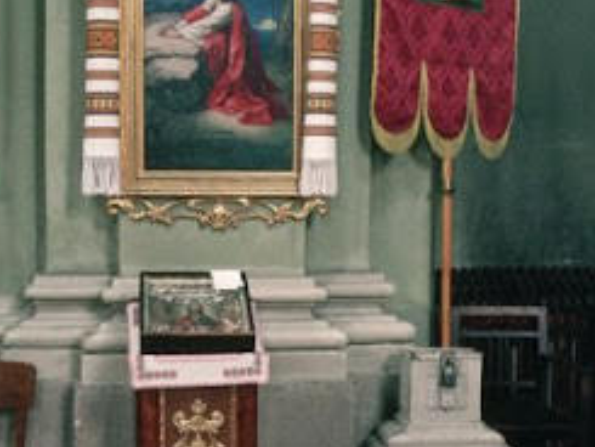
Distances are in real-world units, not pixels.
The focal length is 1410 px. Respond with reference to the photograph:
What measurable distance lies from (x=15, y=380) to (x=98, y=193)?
80 centimetres

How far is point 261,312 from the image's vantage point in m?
5.77

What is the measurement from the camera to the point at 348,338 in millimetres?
5889

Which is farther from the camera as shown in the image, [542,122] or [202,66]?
[542,122]

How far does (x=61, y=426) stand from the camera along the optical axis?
5755 mm

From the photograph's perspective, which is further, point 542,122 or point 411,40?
point 542,122

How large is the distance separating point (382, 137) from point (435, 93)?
1.01ft

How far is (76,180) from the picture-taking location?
5831 millimetres

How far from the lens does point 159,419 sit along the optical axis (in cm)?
523

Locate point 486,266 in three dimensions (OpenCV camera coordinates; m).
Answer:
(1.07, 0.24, 7.92)

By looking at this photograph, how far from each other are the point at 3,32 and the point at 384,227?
1.79 m

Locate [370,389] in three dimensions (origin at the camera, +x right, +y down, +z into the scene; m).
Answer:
(0.31, 0.70, 5.93)

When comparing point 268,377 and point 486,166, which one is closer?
point 268,377

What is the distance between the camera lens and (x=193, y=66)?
5.68 m

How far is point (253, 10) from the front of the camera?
225 inches

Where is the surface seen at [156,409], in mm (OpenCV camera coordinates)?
(-515, 684, 5229)

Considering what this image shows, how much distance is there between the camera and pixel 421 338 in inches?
252

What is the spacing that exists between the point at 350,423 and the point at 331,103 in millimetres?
1313

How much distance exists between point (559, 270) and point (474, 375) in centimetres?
231

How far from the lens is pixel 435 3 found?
19.4 feet

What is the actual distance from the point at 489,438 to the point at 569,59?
3095 millimetres
